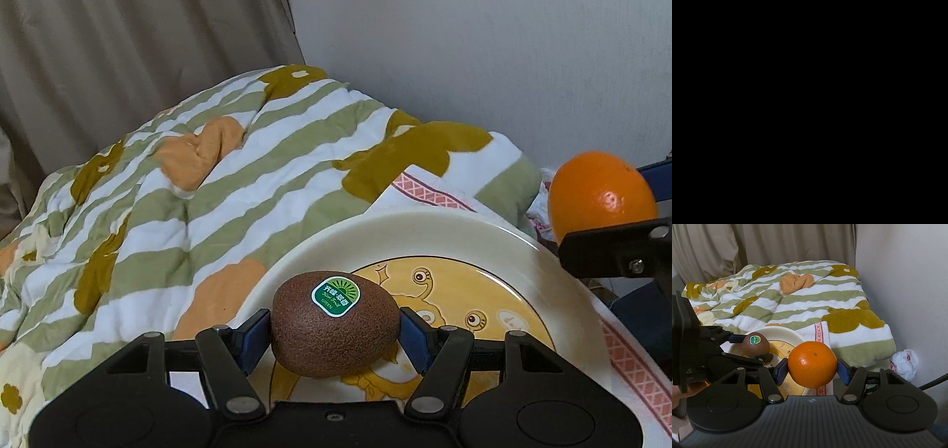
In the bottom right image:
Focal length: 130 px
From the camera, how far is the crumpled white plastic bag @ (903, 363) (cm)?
46.2 cm.
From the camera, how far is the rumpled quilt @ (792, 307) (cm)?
65.6 cm.
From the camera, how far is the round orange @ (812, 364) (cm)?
11.7 cm.
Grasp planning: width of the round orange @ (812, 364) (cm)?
5.0 cm.
